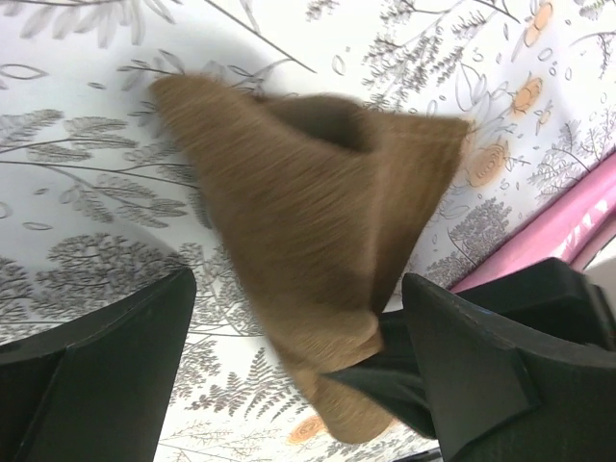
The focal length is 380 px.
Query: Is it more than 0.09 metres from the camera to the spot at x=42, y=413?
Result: No.
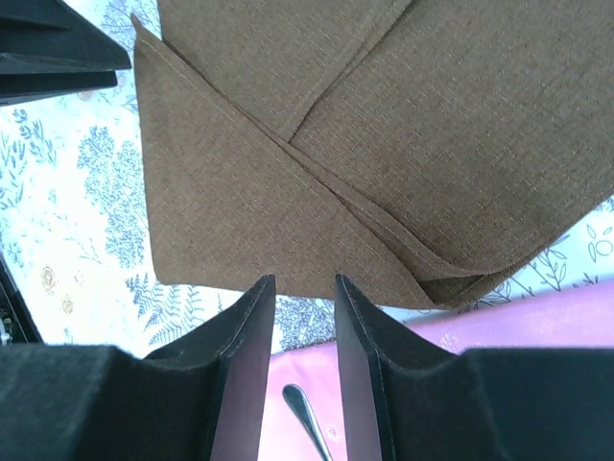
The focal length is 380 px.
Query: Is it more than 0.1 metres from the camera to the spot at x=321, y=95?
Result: Yes.
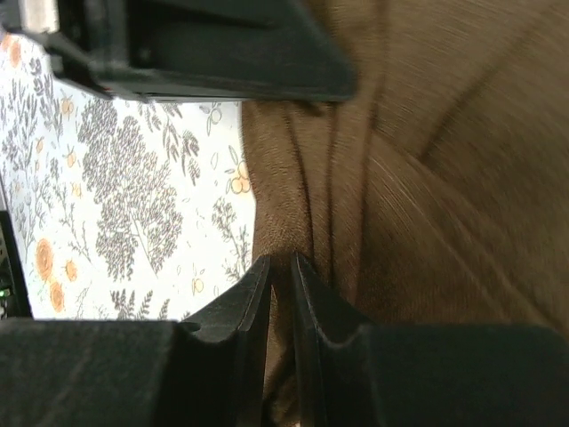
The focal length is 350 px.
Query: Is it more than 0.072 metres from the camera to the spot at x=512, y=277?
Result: Yes.
